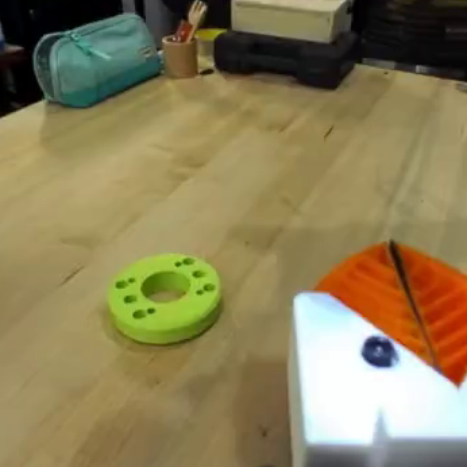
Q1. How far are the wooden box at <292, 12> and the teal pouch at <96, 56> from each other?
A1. My estimate is 34.5 cm.

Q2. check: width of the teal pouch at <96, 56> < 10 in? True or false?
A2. True

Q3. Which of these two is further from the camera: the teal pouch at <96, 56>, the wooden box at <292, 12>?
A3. The wooden box, it's more distant.

